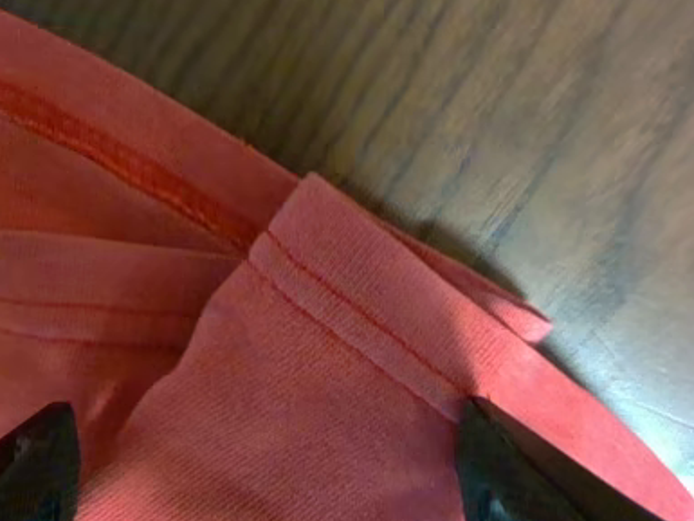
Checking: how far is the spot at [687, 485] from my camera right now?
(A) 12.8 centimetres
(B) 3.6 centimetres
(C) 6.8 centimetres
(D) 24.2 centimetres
(A)
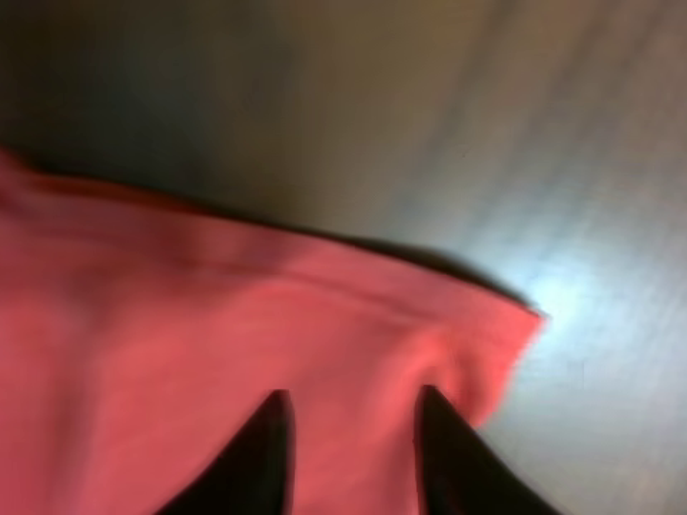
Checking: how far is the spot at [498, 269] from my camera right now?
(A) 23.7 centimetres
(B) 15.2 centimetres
(B)
